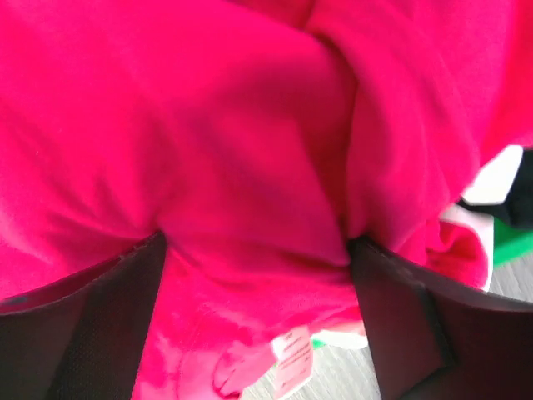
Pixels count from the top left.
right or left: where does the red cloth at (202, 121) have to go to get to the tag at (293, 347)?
right
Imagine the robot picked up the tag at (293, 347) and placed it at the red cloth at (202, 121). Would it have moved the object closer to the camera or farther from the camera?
closer
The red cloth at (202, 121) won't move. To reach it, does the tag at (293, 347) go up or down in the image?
up
